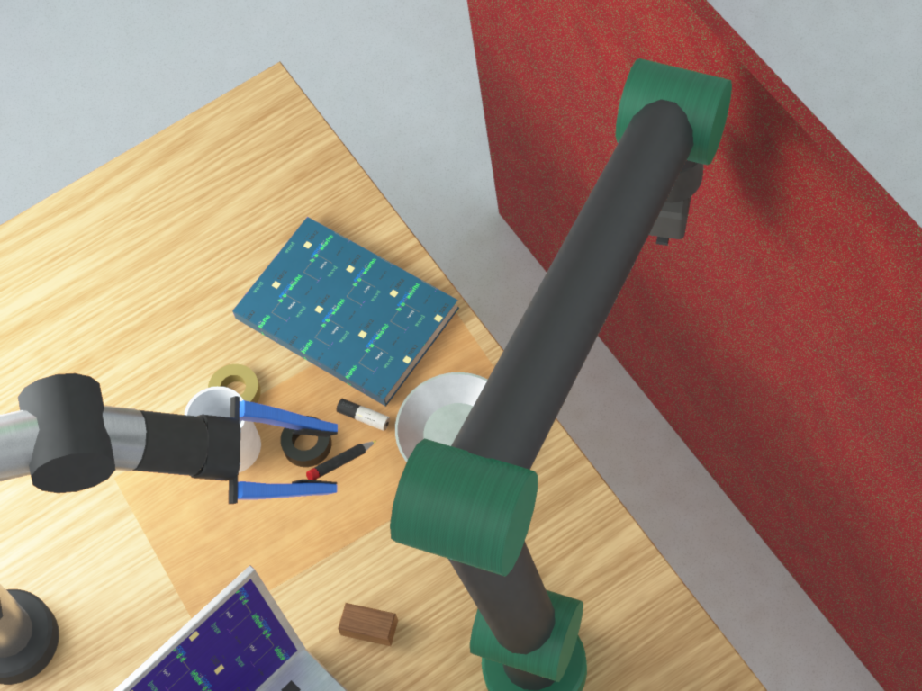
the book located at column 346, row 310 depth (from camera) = 2.3 metres
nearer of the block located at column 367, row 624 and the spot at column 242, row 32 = The block located at column 367, row 624
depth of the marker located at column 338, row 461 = 2.0 metres
